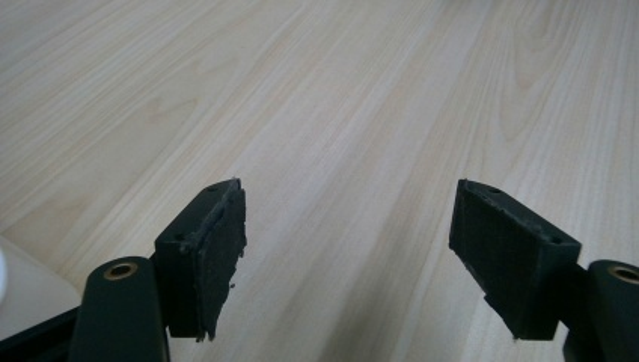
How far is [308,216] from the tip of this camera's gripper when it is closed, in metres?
0.044

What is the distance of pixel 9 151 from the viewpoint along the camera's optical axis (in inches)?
7.08

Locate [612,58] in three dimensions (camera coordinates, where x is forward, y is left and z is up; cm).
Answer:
(20.0, -18.0, 7.6)

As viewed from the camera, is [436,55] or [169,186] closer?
[169,186]

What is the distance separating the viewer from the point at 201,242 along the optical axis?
0.224ft

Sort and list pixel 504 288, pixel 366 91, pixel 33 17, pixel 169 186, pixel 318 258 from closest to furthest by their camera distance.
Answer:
1. pixel 504 288
2. pixel 318 258
3. pixel 169 186
4. pixel 366 91
5. pixel 33 17

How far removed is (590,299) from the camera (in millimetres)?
61

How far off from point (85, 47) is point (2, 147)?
8.6 cm

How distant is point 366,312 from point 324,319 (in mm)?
17

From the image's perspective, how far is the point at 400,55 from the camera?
208 mm

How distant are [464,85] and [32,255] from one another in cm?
24.0

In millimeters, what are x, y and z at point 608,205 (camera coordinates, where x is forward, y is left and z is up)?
(151, -134, -11)

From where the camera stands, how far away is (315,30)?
0.224 metres

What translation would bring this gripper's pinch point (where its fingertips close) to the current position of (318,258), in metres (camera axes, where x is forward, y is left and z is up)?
(0.030, 0.010, -0.026)

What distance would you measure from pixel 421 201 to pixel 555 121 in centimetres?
9.3

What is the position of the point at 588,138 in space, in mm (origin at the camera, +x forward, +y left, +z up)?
(171, -141, 23)

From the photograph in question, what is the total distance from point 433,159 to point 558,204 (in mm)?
60

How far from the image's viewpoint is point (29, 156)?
0.178m

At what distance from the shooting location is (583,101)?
0.600 ft

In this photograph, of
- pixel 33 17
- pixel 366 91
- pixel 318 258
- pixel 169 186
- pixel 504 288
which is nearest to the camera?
pixel 504 288

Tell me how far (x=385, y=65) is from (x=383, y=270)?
0.422 ft

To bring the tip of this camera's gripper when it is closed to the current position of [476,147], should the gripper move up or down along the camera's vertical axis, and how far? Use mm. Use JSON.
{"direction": "up", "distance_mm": 25}

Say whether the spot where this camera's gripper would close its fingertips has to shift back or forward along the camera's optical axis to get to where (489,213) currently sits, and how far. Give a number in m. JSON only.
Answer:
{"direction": "back", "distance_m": 0.031}

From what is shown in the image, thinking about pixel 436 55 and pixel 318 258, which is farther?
pixel 436 55

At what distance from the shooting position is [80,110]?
0.193m

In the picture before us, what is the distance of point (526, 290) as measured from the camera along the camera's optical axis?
70mm
